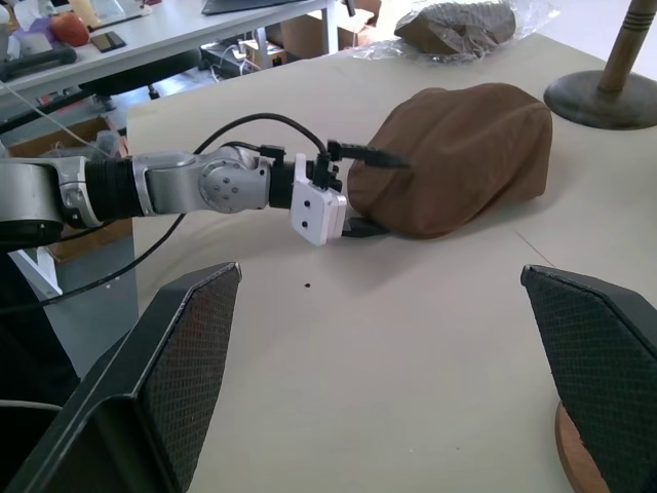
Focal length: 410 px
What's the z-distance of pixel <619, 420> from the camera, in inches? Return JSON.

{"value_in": 2.7}

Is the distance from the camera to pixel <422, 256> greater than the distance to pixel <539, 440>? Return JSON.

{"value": true}

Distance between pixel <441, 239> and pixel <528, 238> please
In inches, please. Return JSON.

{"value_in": 3.5}

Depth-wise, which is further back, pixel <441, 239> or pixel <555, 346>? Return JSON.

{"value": "pixel <441, 239>"}

